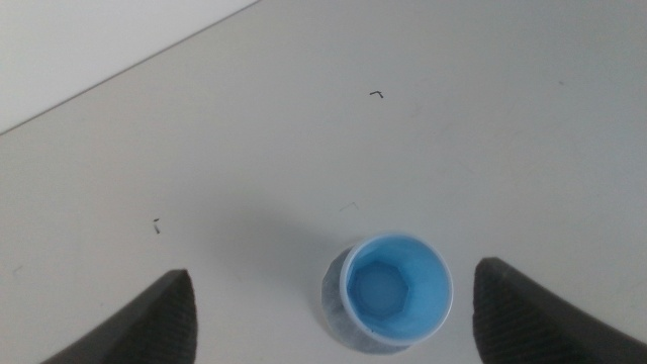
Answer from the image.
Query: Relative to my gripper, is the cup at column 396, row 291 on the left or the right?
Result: Right for the cup at column 396, row 291.
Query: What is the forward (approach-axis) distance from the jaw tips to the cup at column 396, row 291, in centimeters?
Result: That'd be 20.1 cm.
